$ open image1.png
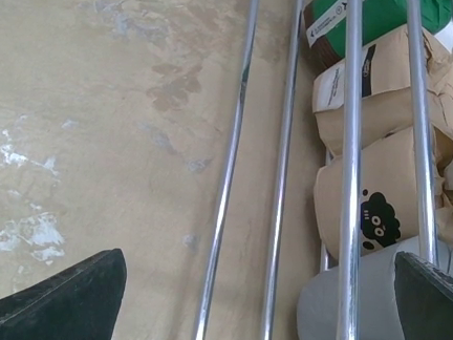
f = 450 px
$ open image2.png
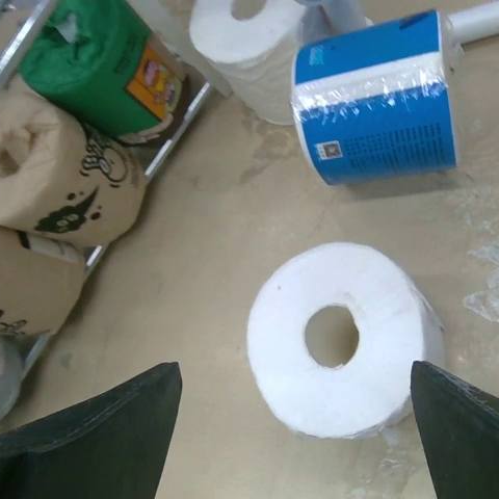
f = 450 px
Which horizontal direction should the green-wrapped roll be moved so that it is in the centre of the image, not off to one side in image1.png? Left
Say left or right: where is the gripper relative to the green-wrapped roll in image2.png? Right
